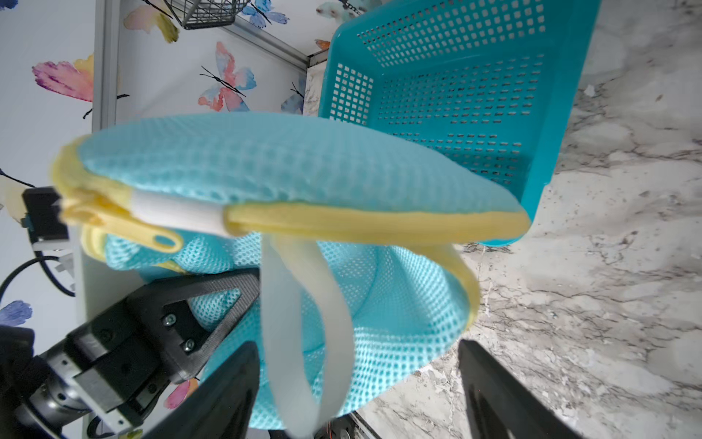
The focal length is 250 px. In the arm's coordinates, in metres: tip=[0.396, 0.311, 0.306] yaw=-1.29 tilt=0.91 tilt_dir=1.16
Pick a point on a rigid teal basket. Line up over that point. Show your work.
Rigid teal basket: at (457, 75)
Going straight down, the gripper lands at: (524, 275)
Error right in the image ≈ -0.074 m
Error up in the image ≈ 0.270 m
Image right, in the arm's axes = (cos(yaw), sin(yaw)) = (cos(-1.29), sin(-1.29)) = (0.277, -0.961)
Image up, in the arm's axes = (-sin(yaw), cos(yaw)) = (0.961, 0.277)
Move = error right · image right + error up · image up = -0.074 · (0.277, -0.961) + 0.270 · (0.961, 0.277) = (0.239, 0.146) m
New position = tip + move = (0.396, 0.311) + (0.239, 0.146) = (0.635, 0.457) m
Distance to move = √(0.239² + 0.146²) = 0.280 m
Lined up before moving (within 0.02 m)? 0.280 ≥ 0.02, so no
